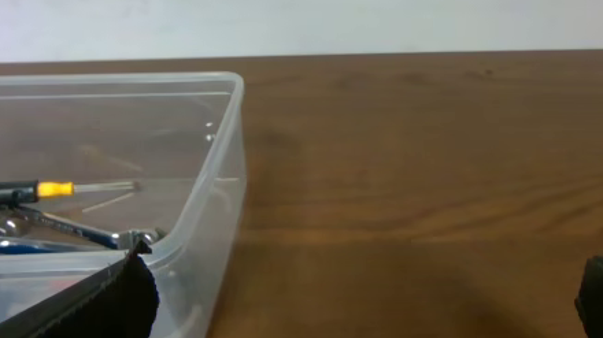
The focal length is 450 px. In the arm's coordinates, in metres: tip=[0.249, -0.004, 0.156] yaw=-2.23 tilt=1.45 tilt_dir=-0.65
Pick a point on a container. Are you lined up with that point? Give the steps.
Container: pixel (91, 127)
Where the gripper would land if lowered vertically: below the image
Error right in the image ≈ -0.223 m
Error up in the image ≈ 0.235 m
Image right, in the arm's axes = (cos(yaw), sin(yaw)) = (cos(-2.23), sin(-2.23)) = (-0.612, -0.790)
Image up, in the arm's axes = (-sin(yaw), cos(yaw)) = (0.790, -0.612)
Move = error right · image right + error up · image up = -0.223 · (-0.612, -0.790) + 0.235 · (0.790, -0.612) = (0.322, 0.032) m
Goal = tip + move = (0.249, -0.004) + (0.322, 0.032) = (0.571, 0.028) m
Length of the move = √(0.322² + 0.032²) = 0.324 m
Lined up (within 0.02 m)? 0.324 ≥ 0.02, so no
